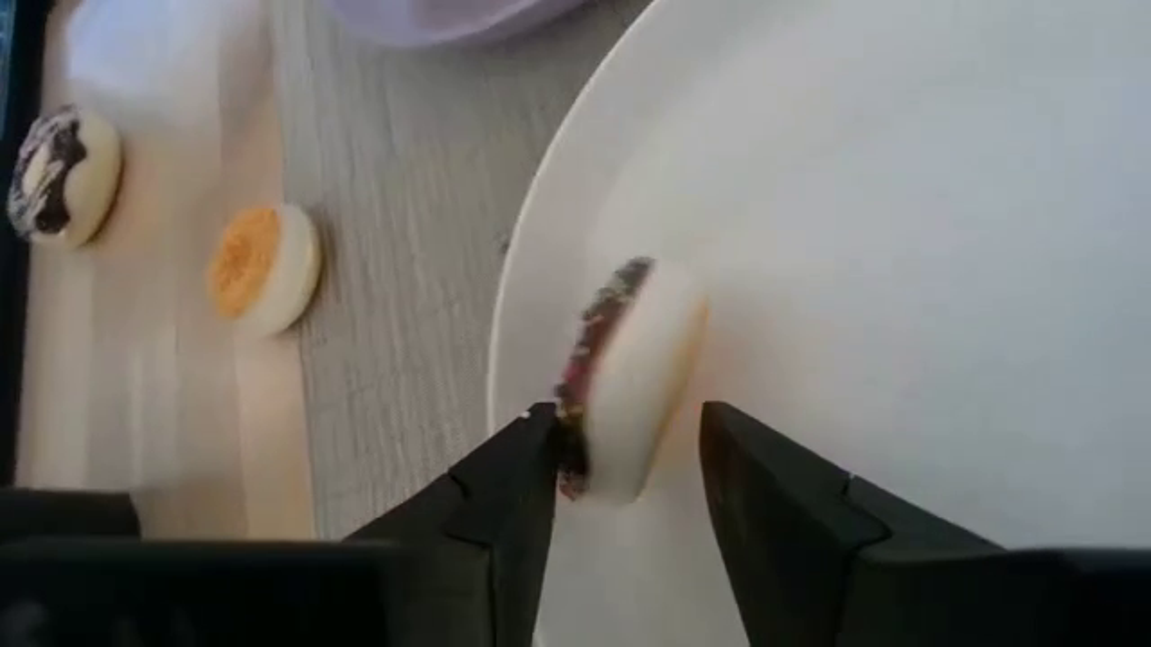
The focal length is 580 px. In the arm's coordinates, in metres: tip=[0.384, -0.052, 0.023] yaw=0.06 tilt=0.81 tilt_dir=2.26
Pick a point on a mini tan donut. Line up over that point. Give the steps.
Mini tan donut: at (619, 376)
Where the gripper would land: (634, 430)
Error right in the picture ≈ 0.003 m
Error up in the picture ≈ 0.008 m
Picture right, in the arm's axes = (cos(yaw), sin(yaw)) = (cos(0.06), sin(0.06)) = (0.998, 0.060)
Picture up, in the arm's axes = (-sin(yaw), cos(yaw)) = (-0.060, 0.998)
Move = error right × picture right + error up × picture up = 0.003 × (0.998, 0.060) + 0.008 × (-0.060, 0.998) = (0.003, 0.008) m
Goal = tip + move = (0.384, -0.052) + (0.003, 0.008) = (0.387, -0.044) m
Length of the move = √(0.003² + 0.008²) = 0.009 m
Lined up before moving (within 0.02 m)? 0.009 < 0.02, so yes
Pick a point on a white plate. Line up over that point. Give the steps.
White plate: at (936, 234)
Where the gripper would land: (634, 430)
Error right in the picture ≈ 0.054 m
Error up in the picture ≈ 0.038 m
Picture right, in the arm's axes = (cos(yaw), sin(yaw)) = (cos(0.06), sin(0.06)) = (0.998, 0.060)
Picture up, in the arm's axes = (-sin(yaw), cos(yaw)) = (-0.060, 0.998)
Move = error right × picture right + error up × picture up = 0.054 × (0.998, 0.060) + 0.038 × (-0.060, 0.998) = (0.052, 0.041) m
Goal = tip + move = (0.384, -0.052) + (0.052, 0.041) = (0.436, -0.011) m
Length of the move = √(0.052² + 0.041²) = 0.066 m
Lined up before moving (within 0.02 m)? 0.066 ≥ 0.02, so no
